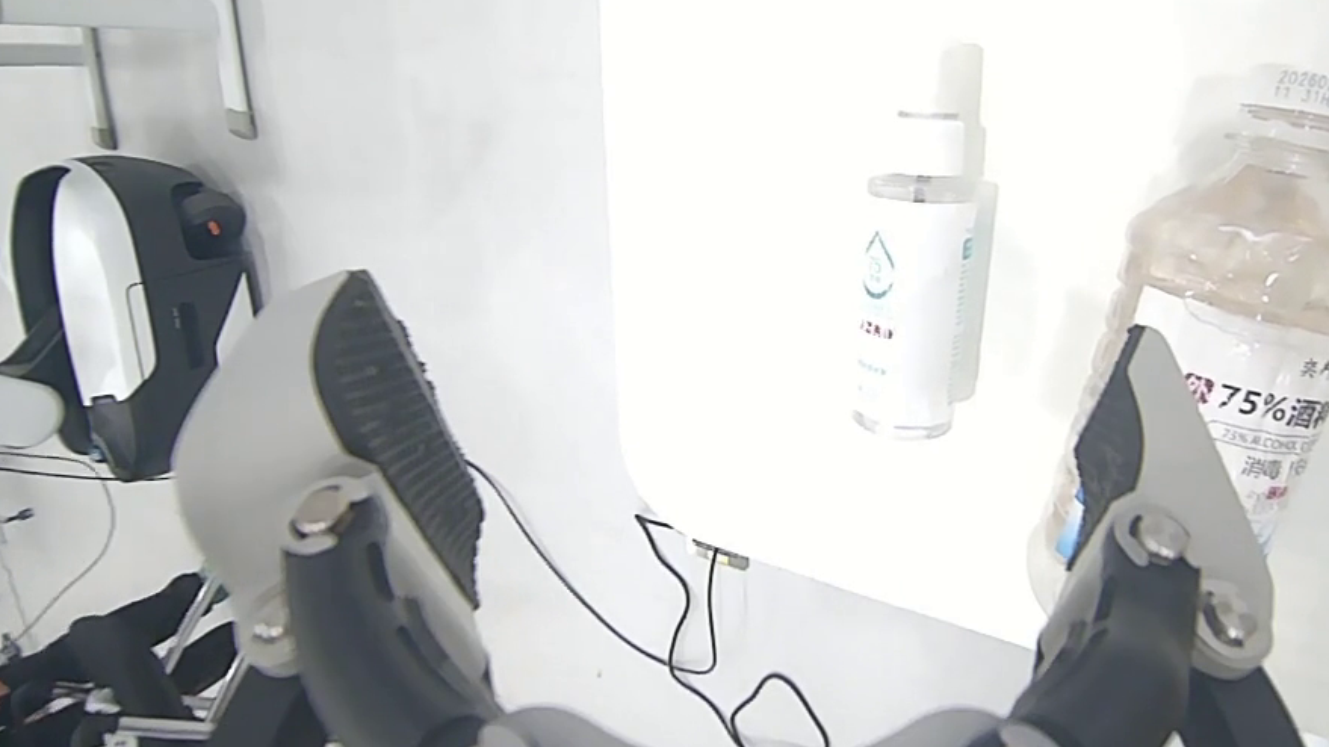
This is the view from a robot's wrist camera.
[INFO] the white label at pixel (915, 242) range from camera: 0.248 m.
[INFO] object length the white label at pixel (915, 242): 0.081 m.
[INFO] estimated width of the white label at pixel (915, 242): 0.036 m.
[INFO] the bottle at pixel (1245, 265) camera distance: 0.189 m.
